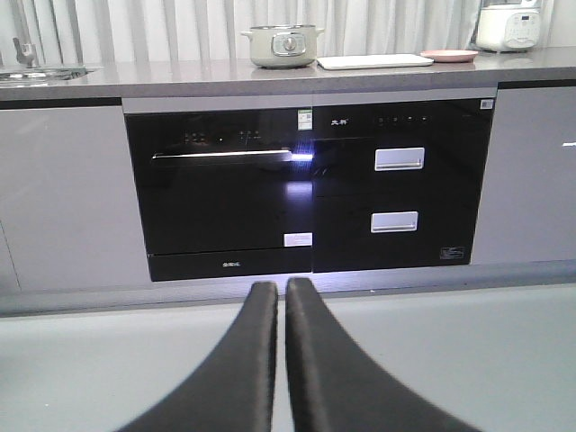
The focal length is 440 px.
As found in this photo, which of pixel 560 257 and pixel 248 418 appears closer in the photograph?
pixel 248 418

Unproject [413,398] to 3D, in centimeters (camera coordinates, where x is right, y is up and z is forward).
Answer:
(2.0, -2.9, 6.5)

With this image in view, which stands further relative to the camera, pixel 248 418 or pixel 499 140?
pixel 499 140

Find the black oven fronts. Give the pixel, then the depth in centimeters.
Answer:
[216,207], 149.7 centimeters

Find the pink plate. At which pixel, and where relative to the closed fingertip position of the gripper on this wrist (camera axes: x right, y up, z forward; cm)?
[449,56], offset (58.9, 51.3, 141.3)

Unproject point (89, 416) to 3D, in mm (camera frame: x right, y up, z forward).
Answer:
(-496, -580, 1186)

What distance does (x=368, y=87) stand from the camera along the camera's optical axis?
1372 millimetres

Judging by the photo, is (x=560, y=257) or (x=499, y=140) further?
(x=560, y=257)

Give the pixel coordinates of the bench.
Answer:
[180,81]

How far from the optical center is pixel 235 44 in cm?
190.4

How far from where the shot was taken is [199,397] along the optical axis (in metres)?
0.07

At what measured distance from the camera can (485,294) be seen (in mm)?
1656

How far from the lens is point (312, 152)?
1.45m

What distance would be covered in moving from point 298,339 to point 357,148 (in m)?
1.40

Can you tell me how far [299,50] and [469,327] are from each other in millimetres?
1086

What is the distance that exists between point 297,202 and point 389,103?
0.44 meters

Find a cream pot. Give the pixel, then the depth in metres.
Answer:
(282, 45), 1.489 metres

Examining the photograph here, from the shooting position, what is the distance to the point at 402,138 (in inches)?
57.15

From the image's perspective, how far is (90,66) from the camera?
1773 millimetres

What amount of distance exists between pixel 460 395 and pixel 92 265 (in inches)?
48.31

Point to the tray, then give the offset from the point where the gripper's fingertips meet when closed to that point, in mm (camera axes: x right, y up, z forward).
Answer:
(375, 61), offset (345, 506, 1447)

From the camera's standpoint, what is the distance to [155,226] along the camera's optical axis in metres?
1.51
